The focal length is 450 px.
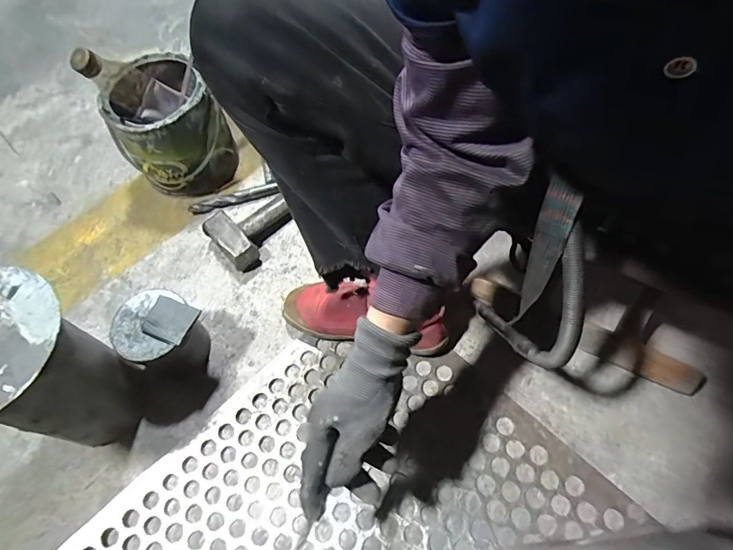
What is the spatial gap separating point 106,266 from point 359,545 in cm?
51.9

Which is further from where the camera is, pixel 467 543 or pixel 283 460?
pixel 283 460

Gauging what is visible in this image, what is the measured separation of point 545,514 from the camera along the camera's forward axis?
48.8cm

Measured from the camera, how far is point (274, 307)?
63.2cm

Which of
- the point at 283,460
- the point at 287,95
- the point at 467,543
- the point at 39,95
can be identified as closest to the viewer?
the point at 287,95

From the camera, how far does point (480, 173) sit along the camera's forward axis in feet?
1.08

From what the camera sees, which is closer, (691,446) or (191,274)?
(691,446)

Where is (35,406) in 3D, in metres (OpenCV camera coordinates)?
(-0.312, 0.124, 0.423)

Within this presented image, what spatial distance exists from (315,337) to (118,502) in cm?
29.3

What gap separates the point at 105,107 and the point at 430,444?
0.61 metres

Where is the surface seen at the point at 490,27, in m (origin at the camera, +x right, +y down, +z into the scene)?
(0.060, -0.119, 0.217)

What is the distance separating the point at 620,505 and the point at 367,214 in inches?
16.32

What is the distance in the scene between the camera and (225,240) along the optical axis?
2.085 ft

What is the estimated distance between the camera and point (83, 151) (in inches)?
30.30

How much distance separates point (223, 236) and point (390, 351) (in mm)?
365

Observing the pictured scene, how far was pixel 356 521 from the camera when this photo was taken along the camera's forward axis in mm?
496

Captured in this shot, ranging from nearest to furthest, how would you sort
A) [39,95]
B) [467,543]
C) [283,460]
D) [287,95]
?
[287,95]
[467,543]
[283,460]
[39,95]

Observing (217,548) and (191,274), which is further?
(191,274)

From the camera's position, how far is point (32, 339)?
0.40 meters

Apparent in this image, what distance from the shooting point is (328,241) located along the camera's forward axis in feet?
1.53

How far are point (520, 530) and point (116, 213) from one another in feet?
2.31

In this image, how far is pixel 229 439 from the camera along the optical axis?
548mm

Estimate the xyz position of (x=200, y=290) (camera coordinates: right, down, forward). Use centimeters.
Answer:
(-23.9, 2.3, 64.8)
